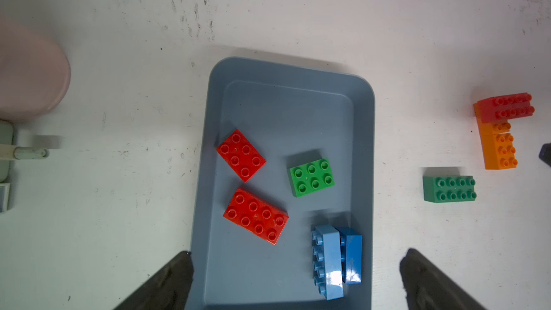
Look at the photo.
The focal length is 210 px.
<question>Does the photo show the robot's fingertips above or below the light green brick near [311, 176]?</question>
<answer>below</answer>
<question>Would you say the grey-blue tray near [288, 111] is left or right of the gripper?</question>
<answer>left</answer>
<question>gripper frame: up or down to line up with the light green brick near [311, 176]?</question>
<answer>down</answer>
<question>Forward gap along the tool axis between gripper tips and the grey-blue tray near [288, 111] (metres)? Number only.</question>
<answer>0.192</answer>
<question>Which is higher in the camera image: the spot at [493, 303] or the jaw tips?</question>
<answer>the jaw tips</answer>
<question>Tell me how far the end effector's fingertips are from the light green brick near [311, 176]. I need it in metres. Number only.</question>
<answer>0.148</answer>
